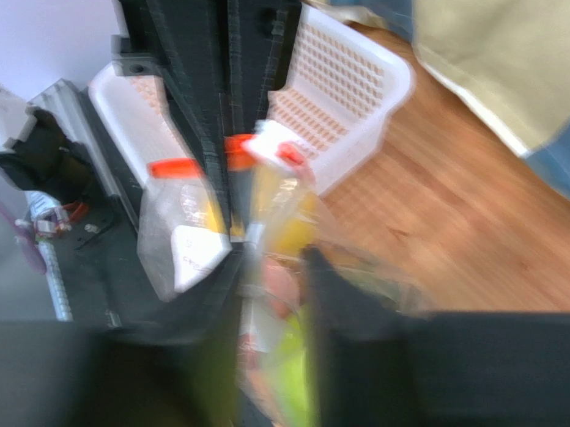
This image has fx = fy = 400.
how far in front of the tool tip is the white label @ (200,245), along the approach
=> Around 0.019 m
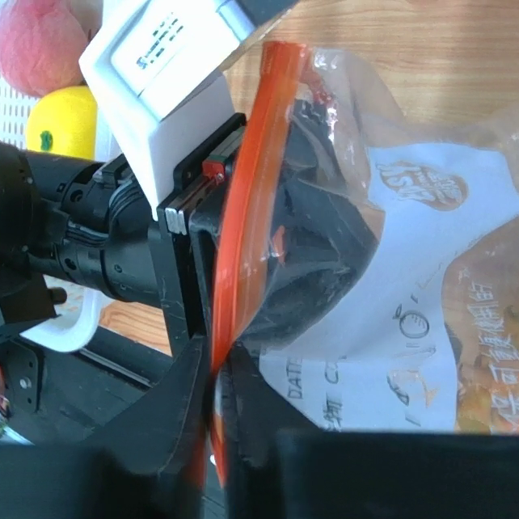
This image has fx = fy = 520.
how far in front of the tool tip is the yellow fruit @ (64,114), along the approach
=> Around 0.226 m
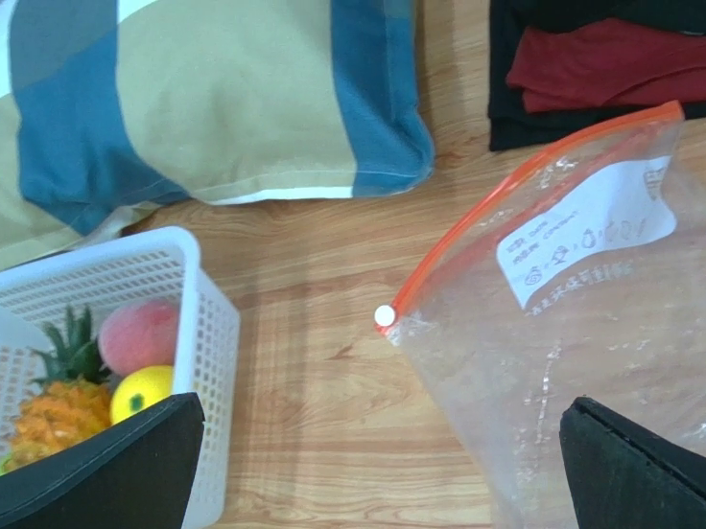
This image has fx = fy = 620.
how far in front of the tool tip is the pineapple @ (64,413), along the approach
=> Around 0.196 m
